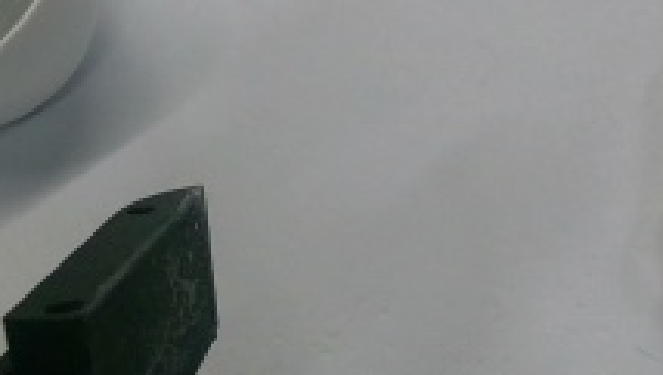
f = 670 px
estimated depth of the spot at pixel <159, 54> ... 9 in
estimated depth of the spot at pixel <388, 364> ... 7 in
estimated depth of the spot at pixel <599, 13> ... 9 in
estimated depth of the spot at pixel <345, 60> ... 9 in
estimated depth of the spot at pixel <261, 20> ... 9 in
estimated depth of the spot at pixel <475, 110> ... 8 in
